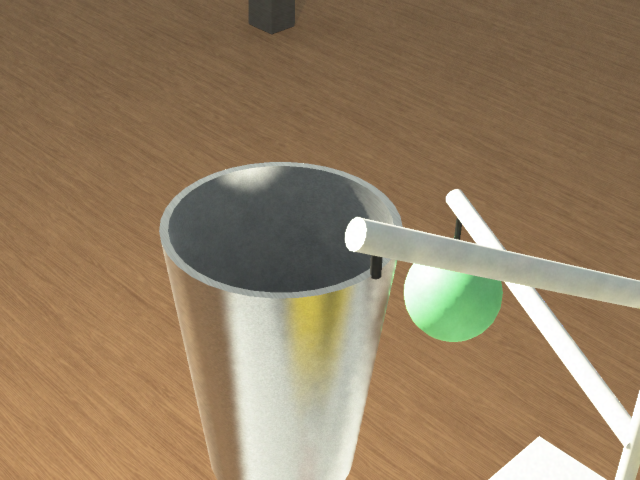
(1) How far from the camera would you say the cup at <281, 345> is?
Solution: approximately 0.33 metres
(2) How far from the camera would you say the point at <313, 106> is?
Solution: approximately 2.96 metres
(3) How far from the camera would you say the ball at <451, 302> is?
Solution: approximately 0.56 metres
(4) How far from the camera would you say the point at <354, 350> is?
Solution: approximately 0.34 metres
(5) How far from the camera would you say the point at <529, 215> is?
Solution: approximately 2.51 metres
